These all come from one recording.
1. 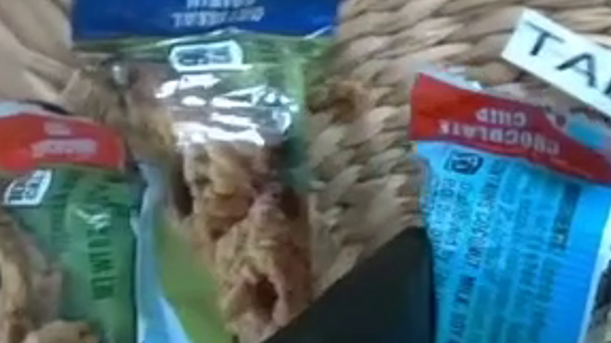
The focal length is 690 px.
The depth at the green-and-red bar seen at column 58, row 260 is 132 mm.
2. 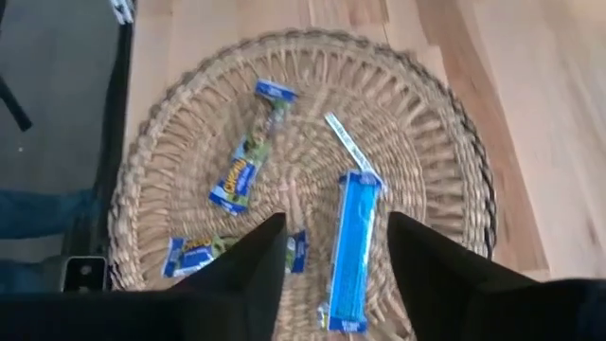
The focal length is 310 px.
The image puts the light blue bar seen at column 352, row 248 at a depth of 262 mm.
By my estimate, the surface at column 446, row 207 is 277 mm from the camera.
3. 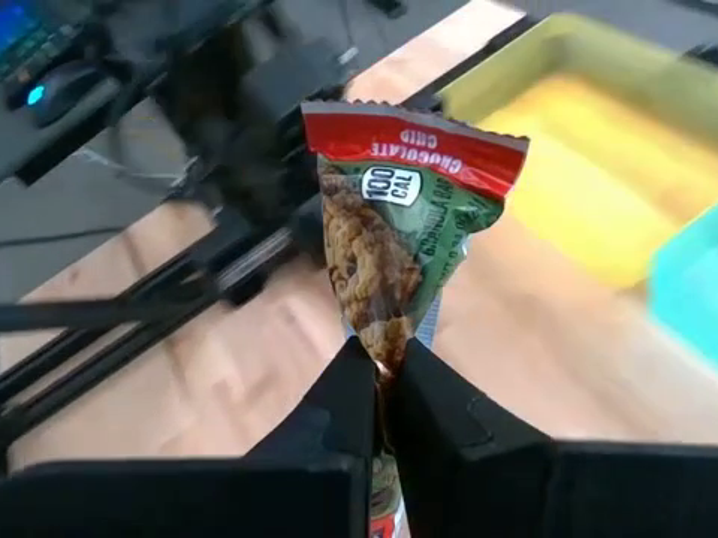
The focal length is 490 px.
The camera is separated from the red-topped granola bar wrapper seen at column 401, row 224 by 96 mm.
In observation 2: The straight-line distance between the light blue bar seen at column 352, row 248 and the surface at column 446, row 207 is 94 mm.
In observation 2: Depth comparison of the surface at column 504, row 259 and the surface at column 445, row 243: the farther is the surface at column 504, row 259.
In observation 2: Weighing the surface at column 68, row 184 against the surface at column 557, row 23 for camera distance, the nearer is the surface at column 557, row 23.
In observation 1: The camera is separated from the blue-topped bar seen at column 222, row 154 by 113 mm.
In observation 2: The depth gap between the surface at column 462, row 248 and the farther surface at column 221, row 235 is 212 mm.
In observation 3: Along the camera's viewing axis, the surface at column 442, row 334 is 426 mm out.
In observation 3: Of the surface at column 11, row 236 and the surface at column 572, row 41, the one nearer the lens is the surface at column 572, row 41.
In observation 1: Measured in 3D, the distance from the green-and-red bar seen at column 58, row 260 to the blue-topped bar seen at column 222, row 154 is 39 mm.
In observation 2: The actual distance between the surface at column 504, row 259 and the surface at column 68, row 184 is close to 1594 mm.
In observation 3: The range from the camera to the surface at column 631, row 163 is 465 mm.
